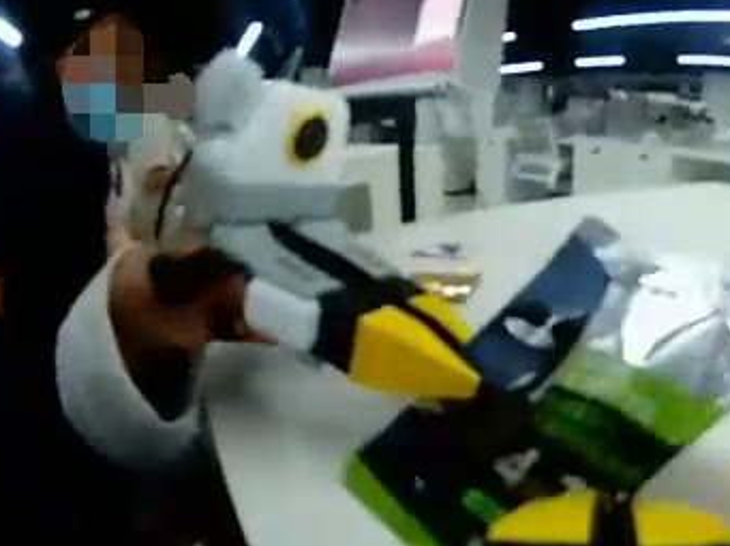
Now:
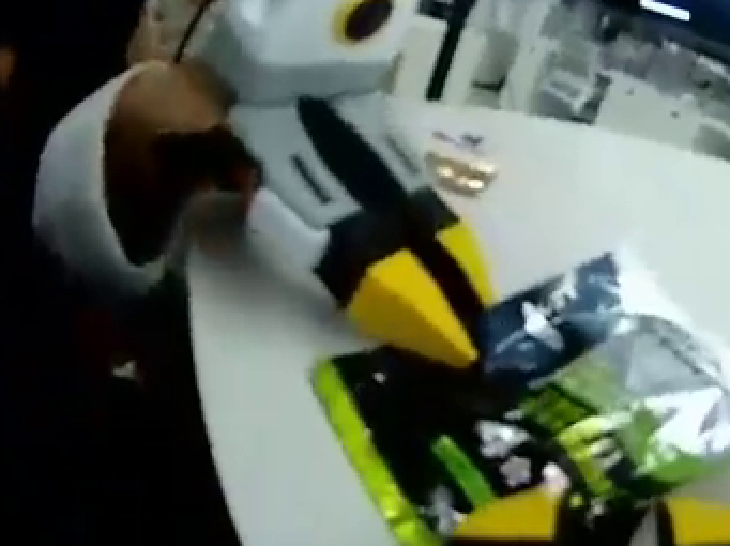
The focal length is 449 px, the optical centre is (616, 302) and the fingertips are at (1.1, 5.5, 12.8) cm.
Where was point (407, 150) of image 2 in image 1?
[375, 257]
